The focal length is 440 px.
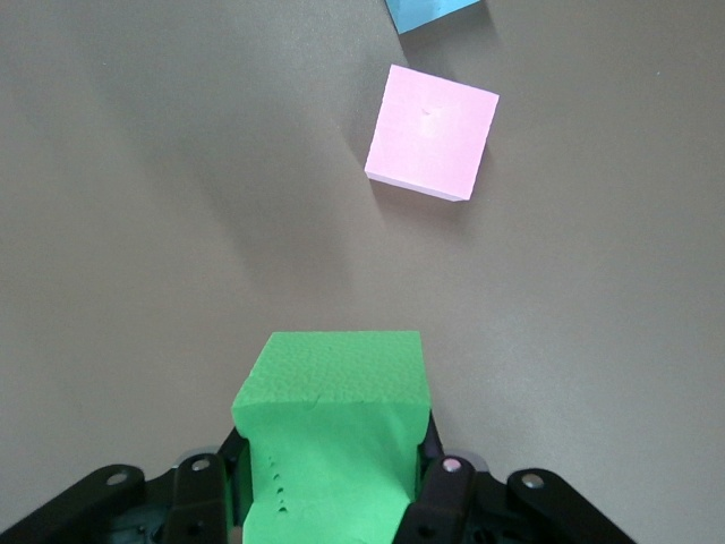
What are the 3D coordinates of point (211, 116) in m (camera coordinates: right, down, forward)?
(-0.109, -0.113, 0.309)

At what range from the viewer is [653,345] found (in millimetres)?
316

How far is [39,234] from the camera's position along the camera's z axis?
32.8 centimetres

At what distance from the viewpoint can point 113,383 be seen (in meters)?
0.343

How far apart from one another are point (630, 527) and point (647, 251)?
0.708ft

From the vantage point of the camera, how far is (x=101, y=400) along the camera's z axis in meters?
0.346

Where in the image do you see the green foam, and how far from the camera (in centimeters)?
(331, 430), 12.3 centimeters

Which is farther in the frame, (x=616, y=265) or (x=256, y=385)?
(x=616, y=265)

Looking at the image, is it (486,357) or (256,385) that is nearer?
(256,385)

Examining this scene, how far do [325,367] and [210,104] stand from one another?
0.803 feet

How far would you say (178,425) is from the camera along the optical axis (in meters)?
0.346

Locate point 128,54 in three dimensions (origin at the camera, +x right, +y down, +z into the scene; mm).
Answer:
(-167, -156, 305)

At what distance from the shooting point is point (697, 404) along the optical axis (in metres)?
0.321

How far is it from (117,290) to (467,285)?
0.262 metres

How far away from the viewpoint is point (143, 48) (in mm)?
304

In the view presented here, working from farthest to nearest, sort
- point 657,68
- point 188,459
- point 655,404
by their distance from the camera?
1. point 655,404
2. point 657,68
3. point 188,459

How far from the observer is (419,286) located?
12.56 inches

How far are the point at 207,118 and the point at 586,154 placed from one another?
0.868 ft
